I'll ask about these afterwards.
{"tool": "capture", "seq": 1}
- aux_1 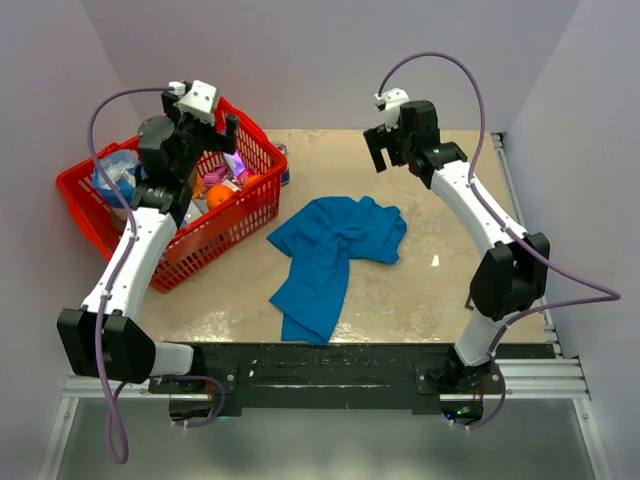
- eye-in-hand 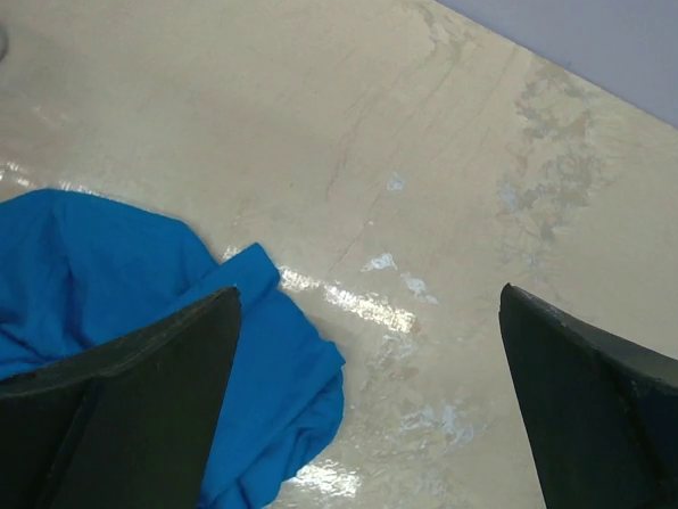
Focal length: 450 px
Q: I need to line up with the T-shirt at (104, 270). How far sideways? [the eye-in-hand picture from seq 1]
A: The left/right gap between the gripper fingers and the T-shirt at (104, 270) measures 0.198 m left.
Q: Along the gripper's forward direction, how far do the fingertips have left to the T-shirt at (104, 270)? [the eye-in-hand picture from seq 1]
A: The approach depth from the fingertips to the T-shirt at (104, 270) is about 0.112 m.
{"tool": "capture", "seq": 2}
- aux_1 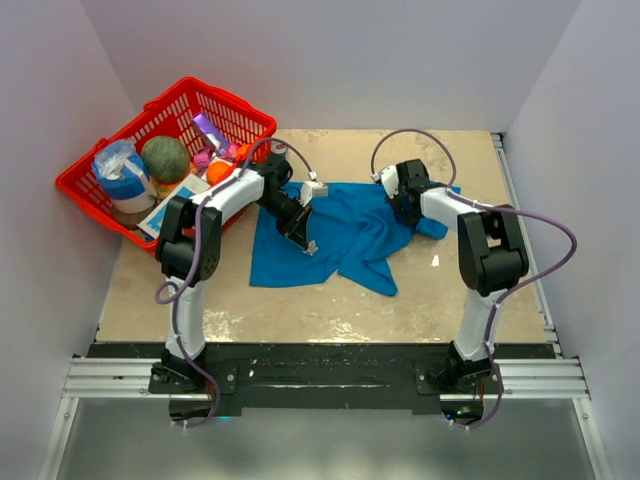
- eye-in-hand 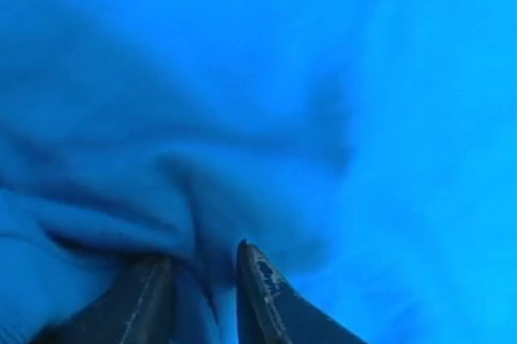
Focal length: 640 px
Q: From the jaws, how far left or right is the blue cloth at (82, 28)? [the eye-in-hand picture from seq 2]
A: The left-right offset of the blue cloth at (82, 28) with respect to the end effector is 0.023 m left.
